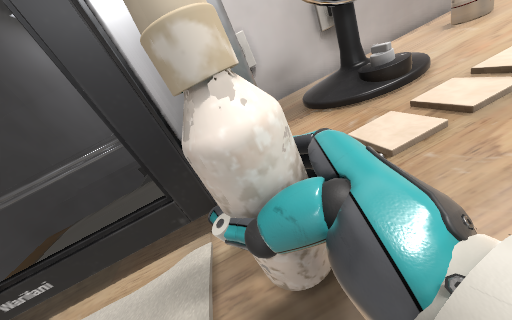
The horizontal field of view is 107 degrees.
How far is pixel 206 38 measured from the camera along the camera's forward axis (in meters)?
0.061

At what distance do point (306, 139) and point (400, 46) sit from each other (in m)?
0.574

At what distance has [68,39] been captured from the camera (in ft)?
0.376

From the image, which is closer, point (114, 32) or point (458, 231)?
point (458, 231)

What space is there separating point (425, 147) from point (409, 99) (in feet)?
0.372

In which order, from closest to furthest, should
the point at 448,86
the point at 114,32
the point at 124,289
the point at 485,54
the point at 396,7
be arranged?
the point at 114,32 → the point at 124,289 → the point at 448,86 → the point at 485,54 → the point at 396,7

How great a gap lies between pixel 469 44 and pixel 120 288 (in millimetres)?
573

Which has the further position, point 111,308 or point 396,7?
point 396,7

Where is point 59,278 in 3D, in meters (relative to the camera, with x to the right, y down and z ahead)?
(-0.174, 0.105, 0.170)

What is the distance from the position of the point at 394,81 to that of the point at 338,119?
3.66 inches

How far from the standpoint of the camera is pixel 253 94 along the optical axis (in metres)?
0.071

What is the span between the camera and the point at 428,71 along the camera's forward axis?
0.944ft

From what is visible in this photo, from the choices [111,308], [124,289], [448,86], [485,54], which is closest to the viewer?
[111,308]

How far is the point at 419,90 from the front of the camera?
251mm

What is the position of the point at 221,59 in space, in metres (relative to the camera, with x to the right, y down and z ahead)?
(-0.012, -0.034, 0.065)

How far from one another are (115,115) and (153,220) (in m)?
0.092

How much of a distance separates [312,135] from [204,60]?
0.183ft

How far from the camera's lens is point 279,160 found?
73 millimetres

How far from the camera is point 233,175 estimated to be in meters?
0.070

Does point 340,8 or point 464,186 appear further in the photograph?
point 340,8

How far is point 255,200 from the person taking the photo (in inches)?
2.94

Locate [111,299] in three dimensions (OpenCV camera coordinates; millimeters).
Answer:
(-130, 126, 173)

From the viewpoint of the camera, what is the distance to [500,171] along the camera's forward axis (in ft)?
0.399
